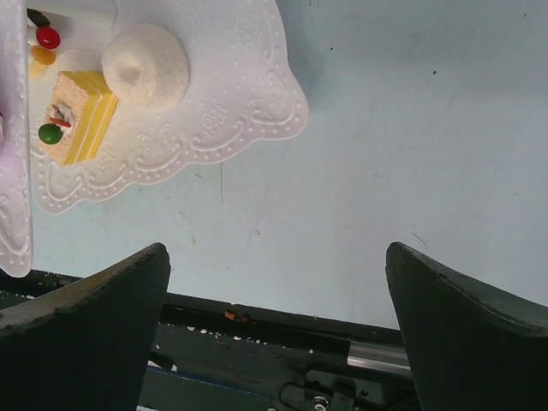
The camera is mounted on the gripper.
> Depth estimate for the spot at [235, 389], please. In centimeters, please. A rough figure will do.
35 cm
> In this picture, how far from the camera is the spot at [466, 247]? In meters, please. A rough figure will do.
0.25 m
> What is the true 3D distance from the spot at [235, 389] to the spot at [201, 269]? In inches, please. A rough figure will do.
5 in
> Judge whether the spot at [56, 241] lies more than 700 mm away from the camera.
Nope
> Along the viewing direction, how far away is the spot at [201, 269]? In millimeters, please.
320 mm
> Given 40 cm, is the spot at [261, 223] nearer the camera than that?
Yep
